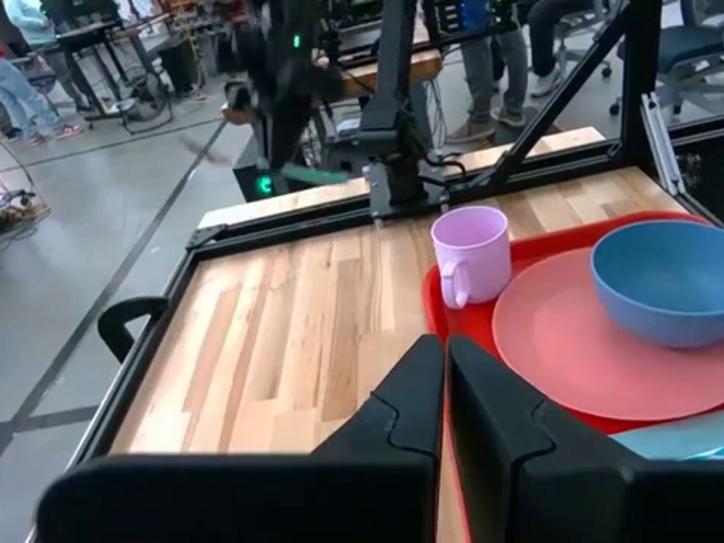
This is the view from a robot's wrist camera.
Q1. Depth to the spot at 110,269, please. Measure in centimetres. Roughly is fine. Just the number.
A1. 287

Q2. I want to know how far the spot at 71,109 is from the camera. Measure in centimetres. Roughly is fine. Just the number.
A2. 547

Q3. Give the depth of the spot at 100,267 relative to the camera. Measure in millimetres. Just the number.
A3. 2915

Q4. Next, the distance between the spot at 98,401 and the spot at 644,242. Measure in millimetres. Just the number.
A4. 2045

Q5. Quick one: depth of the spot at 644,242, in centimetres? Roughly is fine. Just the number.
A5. 48

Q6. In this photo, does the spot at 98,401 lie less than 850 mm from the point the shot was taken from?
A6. No.

